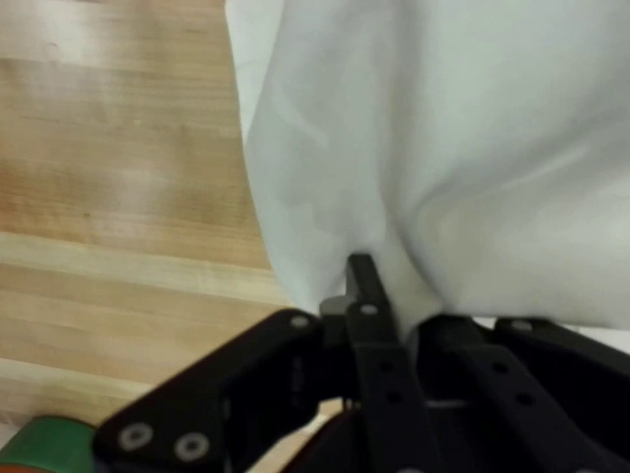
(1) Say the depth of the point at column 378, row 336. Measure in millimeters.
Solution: around 114 mm
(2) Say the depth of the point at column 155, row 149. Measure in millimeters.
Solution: around 225 mm
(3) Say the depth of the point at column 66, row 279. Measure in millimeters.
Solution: around 290 mm
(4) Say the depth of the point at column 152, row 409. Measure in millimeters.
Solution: around 87 mm
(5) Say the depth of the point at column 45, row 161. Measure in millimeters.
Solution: around 238 mm
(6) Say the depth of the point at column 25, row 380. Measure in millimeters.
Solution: around 370 mm
